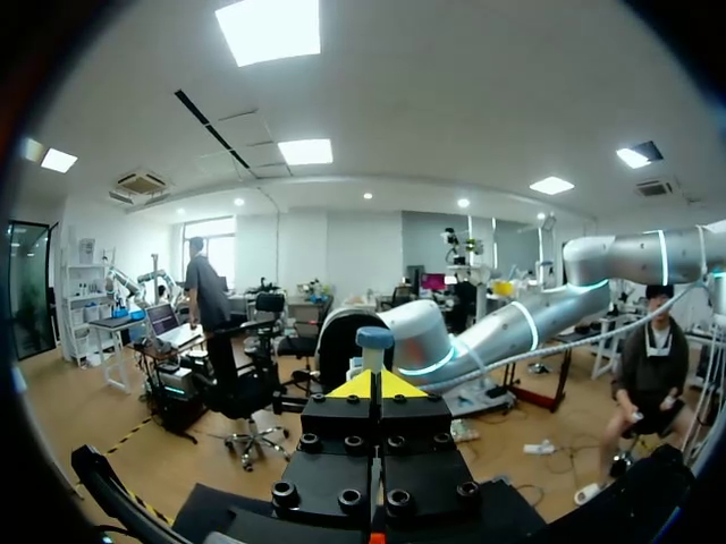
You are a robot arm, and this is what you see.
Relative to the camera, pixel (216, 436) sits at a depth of 1.25 metres.
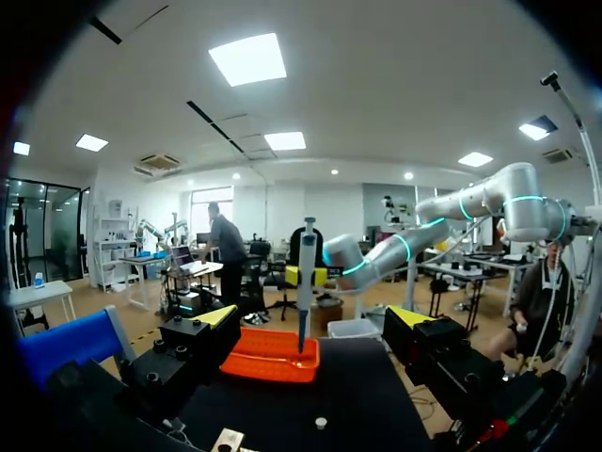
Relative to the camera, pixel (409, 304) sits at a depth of 2.16 metres.
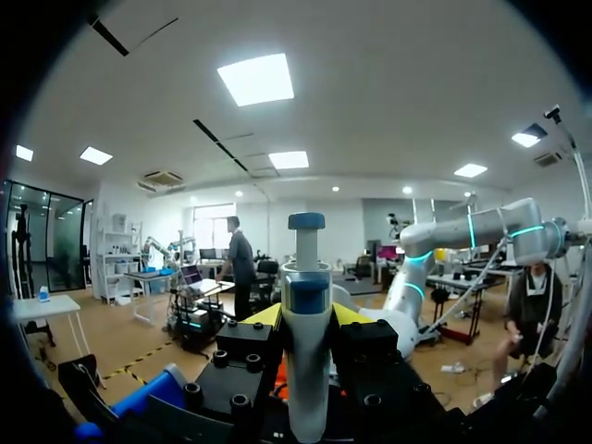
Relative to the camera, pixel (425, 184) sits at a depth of 3.90 metres.
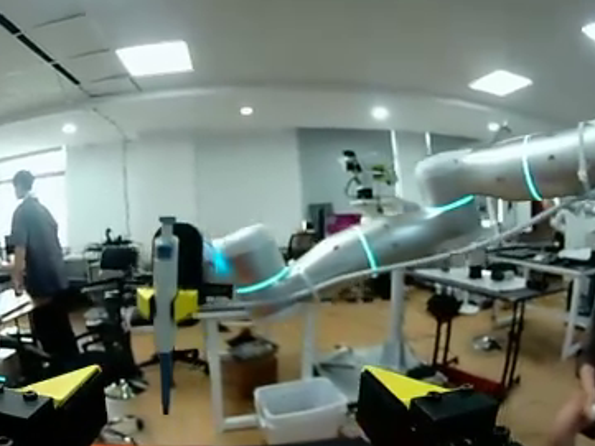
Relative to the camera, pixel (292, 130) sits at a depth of 5.35 metres.
